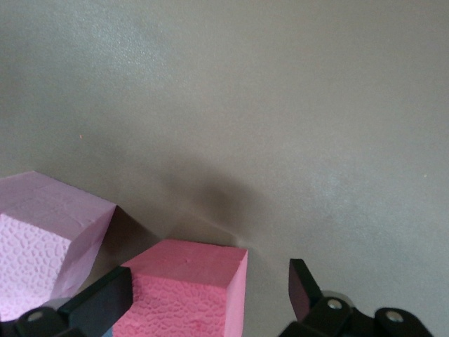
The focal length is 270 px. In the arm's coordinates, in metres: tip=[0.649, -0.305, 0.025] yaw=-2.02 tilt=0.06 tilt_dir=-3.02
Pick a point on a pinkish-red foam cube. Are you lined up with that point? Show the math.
Pinkish-red foam cube: at (186, 295)
Going straight down, the gripper lands at: (209, 274)
Error right in the picture ≈ -0.011 m
Error up in the picture ≈ 0.006 m (as if seen from straight overhead; perspective puts the point's pixel below the landing spot)
Picture right, in the arm's axes = (cos(yaw), sin(yaw)) = (cos(-2.02), sin(-2.02)) = (-0.434, -0.901)
Picture up, in the arm's axes = (-sin(yaw), cos(yaw)) = (0.901, -0.434)
Move = error right × picture right + error up × picture up = -0.011 × (-0.434, -0.901) + 0.006 × (0.901, -0.434) = (0.010, 0.007) m
Goal = tip + move = (0.649, -0.305) + (0.010, 0.007) = (0.659, -0.298) m
Distance to move = √(0.010² + 0.007²) = 0.012 m
Lined up (within 0.02 m)? 0.012 < 0.02, so yes
